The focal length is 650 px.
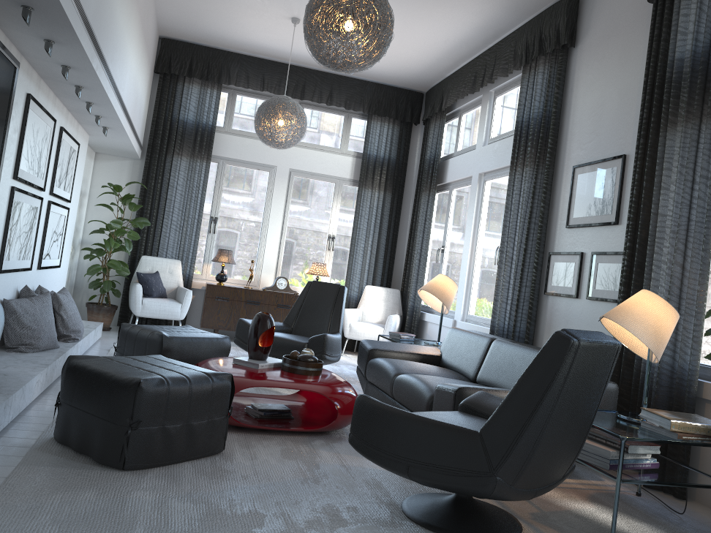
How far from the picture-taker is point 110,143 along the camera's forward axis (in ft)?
21.1

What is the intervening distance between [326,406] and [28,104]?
260cm

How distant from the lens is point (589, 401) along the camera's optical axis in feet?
7.60

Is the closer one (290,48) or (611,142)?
(611,142)

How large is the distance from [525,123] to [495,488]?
12.5ft

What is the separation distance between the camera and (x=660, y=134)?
3764 mm

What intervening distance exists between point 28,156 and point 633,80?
3.93 meters

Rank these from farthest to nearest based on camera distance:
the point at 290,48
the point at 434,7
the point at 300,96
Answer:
the point at 300,96
the point at 290,48
the point at 434,7

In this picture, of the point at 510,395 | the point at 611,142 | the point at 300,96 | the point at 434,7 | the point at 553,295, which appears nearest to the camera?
the point at 510,395

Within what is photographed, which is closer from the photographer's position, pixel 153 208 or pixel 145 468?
pixel 145 468

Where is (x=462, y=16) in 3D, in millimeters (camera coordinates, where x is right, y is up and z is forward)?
(948, 2212, 5650)

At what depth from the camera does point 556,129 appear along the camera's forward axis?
5.00 metres

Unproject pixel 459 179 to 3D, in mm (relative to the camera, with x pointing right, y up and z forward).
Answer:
(1121, 937, 6938)

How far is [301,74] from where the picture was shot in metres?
7.61

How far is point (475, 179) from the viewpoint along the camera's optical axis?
6499 mm

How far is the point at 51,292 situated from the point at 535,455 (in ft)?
13.5

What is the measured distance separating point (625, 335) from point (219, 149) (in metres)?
5.49

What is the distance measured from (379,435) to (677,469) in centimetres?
147

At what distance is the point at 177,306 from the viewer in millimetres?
6717

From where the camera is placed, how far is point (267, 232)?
25.3ft

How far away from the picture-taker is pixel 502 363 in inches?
157

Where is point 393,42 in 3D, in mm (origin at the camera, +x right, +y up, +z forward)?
(389, 2274, 6481)
